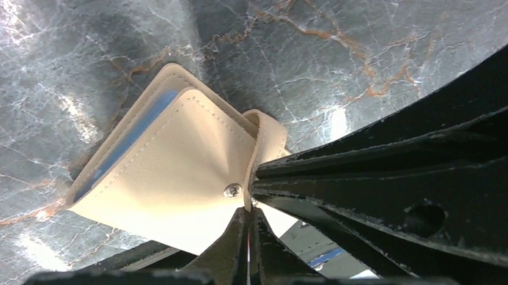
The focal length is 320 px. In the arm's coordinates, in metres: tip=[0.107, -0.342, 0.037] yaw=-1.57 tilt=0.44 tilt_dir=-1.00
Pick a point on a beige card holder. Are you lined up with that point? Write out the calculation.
Beige card holder: at (156, 197)
Going straight down, the gripper lands at: (242, 203)
Offset right in the picture ≈ -0.039 m
Offset up in the picture ≈ 0.012 m
Picture right, in the arm's axes = (cos(yaw), sin(yaw)) = (cos(-1.57), sin(-1.57)) = (0.001, -1.000)
Picture up, in the arm's axes = (-sin(yaw), cos(yaw)) = (1.000, 0.001)
Move = offset right × picture right + offset up × picture up = -0.039 × (0.001, -1.000) + 0.012 × (1.000, 0.001) = (0.012, 0.039) m
Target = tip + move = (0.107, -0.342) + (0.012, 0.039) = (0.119, -0.303) m
Length of the move = √(0.012² + 0.039²) = 0.041 m
Lined up (within 0.02 m)? 0.041 ≥ 0.02, so no
